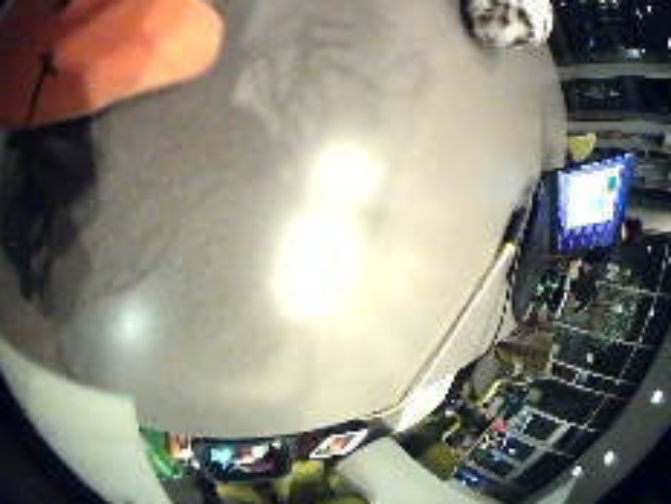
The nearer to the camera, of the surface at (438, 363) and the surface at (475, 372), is the surface at (438, 363).
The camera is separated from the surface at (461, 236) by 18.4 centimeters.
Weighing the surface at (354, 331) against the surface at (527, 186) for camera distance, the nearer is the surface at (354, 331).
